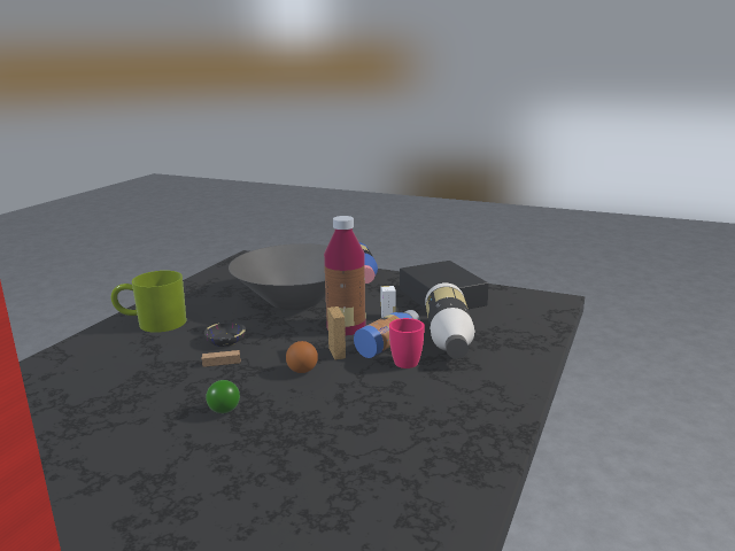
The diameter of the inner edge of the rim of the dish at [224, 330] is 2.1 in.
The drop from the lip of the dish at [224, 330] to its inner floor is 0.5 in.
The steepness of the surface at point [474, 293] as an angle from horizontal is 90 degrees.
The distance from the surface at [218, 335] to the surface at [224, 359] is 3.5 in.
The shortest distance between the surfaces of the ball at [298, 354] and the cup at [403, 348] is 3.9 in.
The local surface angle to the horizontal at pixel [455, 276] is 0 degrees.
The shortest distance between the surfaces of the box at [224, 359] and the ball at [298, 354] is 2.8 in.
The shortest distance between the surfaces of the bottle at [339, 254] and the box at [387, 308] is 1.2 in.
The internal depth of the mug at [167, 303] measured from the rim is 2.8 in.
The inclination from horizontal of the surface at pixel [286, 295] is 46 degrees.
